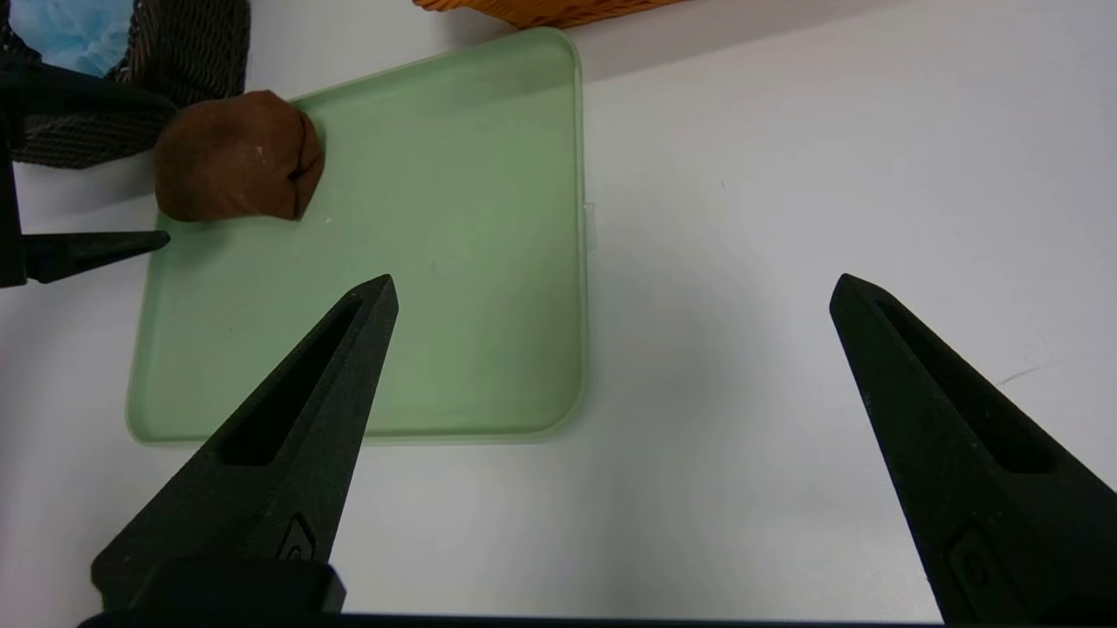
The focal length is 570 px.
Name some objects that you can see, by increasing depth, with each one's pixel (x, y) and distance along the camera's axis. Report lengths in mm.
green plastic tray: [456, 177], 385 mm
brown cloth: [250, 153], 391 mm
dark woven basket: [187, 52], 429 mm

